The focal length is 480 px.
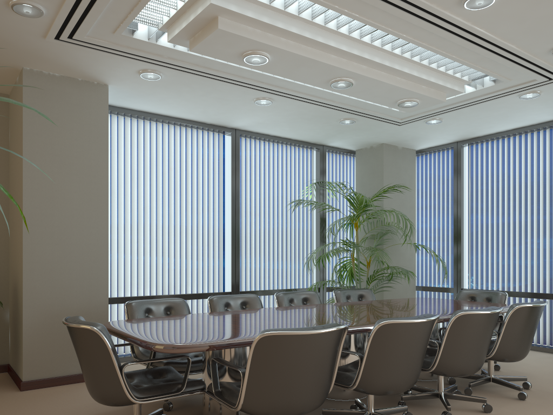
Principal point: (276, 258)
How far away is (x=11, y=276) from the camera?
5.11 metres

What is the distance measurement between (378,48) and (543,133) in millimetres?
3558

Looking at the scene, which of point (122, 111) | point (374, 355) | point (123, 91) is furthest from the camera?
point (122, 111)

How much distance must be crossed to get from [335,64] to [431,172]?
4428mm

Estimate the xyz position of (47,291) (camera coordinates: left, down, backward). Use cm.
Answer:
(221, 32, -460)

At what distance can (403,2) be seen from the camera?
131 inches

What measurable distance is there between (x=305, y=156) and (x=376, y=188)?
1229 millimetres

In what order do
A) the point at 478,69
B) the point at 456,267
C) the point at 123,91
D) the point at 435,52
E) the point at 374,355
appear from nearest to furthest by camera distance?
the point at 374,355, the point at 435,52, the point at 478,69, the point at 123,91, the point at 456,267

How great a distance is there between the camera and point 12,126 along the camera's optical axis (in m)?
5.02

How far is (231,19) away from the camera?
3387 mm

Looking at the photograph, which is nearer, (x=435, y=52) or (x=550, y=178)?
(x=435, y=52)

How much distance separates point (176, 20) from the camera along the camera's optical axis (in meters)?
3.60

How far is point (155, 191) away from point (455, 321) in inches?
160

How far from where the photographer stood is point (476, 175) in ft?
23.8

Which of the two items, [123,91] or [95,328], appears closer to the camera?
[95,328]

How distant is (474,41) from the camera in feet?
12.9

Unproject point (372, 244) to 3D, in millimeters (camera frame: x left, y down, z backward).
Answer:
(-1533, -219, -7617)

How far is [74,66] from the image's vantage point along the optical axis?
4455 millimetres

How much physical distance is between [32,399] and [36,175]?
6.78ft

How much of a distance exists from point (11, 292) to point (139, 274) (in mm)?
1399

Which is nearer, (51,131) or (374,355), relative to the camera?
(374,355)

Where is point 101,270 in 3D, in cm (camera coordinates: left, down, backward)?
(180, 13, -490)

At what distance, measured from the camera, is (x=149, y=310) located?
175 inches
